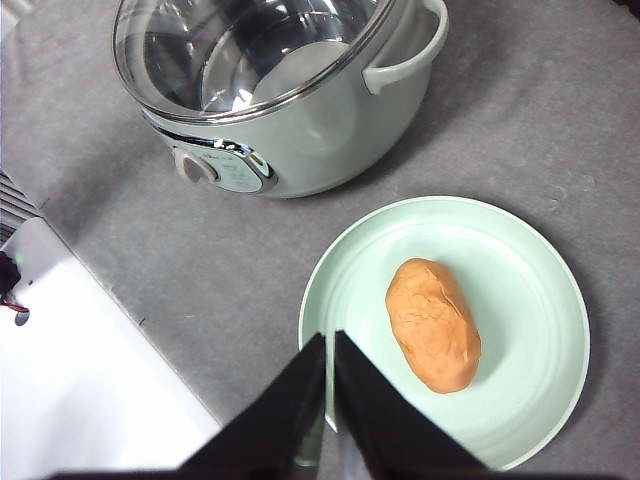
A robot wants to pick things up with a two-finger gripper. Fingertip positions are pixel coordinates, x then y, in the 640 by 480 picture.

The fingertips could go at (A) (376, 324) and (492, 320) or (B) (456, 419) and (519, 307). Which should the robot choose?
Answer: A

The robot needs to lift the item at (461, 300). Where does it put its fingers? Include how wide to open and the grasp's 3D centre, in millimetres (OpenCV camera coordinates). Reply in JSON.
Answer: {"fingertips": [[383, 344], [485, 307]], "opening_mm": 77, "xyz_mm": [75, 63, 325]}

